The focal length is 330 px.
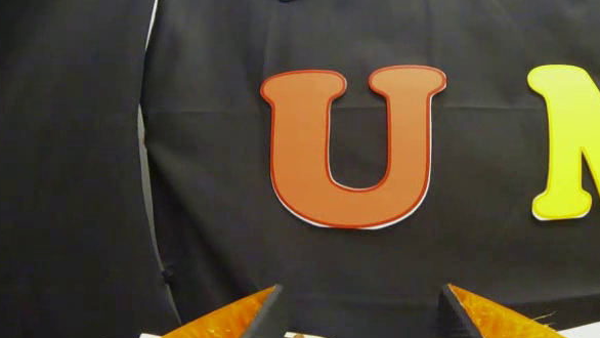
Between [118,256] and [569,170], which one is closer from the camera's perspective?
[569,170]

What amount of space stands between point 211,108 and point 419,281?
483mm

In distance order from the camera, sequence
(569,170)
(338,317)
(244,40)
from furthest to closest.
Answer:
(244,40), (338,317), (569,170)

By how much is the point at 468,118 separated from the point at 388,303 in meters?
0.358

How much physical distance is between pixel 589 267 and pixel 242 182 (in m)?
0.617

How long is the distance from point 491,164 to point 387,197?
171 millimetres

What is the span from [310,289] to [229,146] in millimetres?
304

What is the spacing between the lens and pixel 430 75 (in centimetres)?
46.1

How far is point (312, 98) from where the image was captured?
1.723 feet

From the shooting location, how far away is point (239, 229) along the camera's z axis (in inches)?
21.84

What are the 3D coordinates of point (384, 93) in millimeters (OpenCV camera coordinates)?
(129, -134, 486)

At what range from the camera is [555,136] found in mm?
387

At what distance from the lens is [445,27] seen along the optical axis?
0.450 metres

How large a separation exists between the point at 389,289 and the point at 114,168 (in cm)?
53.0

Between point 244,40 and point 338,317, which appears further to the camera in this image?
point 244,40

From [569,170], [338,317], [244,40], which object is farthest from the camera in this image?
[244,40]

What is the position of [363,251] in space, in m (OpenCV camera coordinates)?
(0.095, 0.146, 0.485)

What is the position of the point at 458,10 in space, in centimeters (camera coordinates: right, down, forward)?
(24.9, -30.5, 44.0)

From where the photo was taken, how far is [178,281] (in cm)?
61.6

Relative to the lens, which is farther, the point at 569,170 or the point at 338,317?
the point at 338,317

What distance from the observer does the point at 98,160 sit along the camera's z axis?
0.512m

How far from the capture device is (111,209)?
0.527 metres

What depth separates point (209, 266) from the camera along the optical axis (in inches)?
23.68
